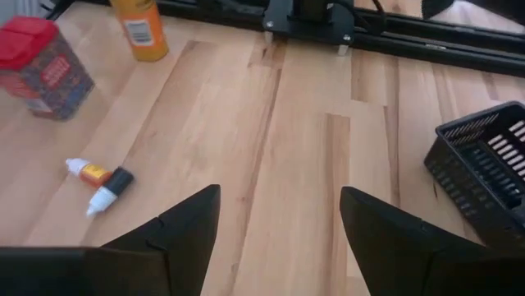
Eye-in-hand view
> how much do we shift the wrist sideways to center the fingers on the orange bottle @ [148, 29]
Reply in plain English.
Maybe 14 cm left.
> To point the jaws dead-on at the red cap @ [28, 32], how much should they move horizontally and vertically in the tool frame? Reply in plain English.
The sideways and vertical offset from the gripper's axis to the red cap @ [28, 32] is 23 cm left and 7 cm up.
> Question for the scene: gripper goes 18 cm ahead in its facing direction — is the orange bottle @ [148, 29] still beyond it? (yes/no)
Yes
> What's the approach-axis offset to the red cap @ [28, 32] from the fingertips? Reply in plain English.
The red cap @ [28, 32]: 17 cm.
